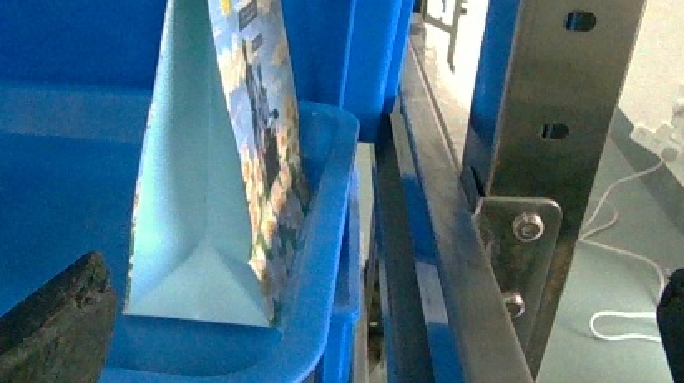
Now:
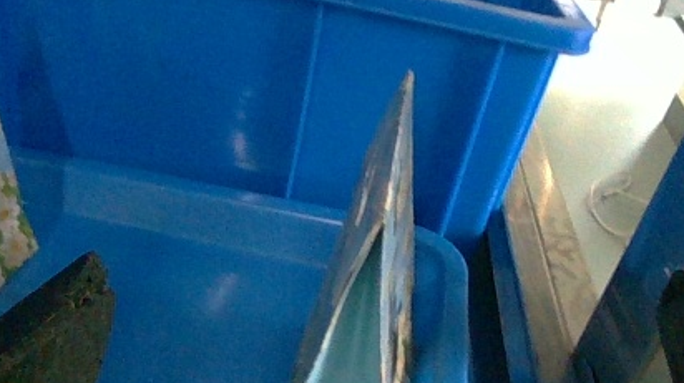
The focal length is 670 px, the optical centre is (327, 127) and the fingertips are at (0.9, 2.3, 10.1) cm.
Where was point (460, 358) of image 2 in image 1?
[346, 173]
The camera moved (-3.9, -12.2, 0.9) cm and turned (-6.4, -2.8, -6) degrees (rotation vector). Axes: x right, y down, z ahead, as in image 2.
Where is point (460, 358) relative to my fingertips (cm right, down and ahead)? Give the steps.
In image 1: (346, 173)
Lens distortion: small
Without the rotation = (346, 173) rotated by (6.4, 2.8, 6) degrees = (378, 102)
Disparity in y = 102 − 358 = -256 px
Pixels from centre = 102 − 127 = -25 px
Depth = (focal length × move down − pixels from centre × move ahead) ÷ disparity = (670 × (-12.2) − (-25) × 0.9) ÷ (-256) = (-8174 − (-22.5)) ÷ (-256) = -8151.5 ÷ (-256) = 31.8 cm
Right of the camera = (x − centre x) × depth ÷ focal length = (460 − 327) × 31.8 ÷ 670 = 6.3 cm
Down from the camera = (y − centre y) × depth ÷ focal length = (358 − 127) × 31.8 ÷ 670 = 11.0 cm
Offset = (right, down, depth) − fingertips = (6.3, 11.0, 31.8) − (0.9, 2.3, 10.1) = (5.4, 8.7, 21.7) cm
Between the fingers? no
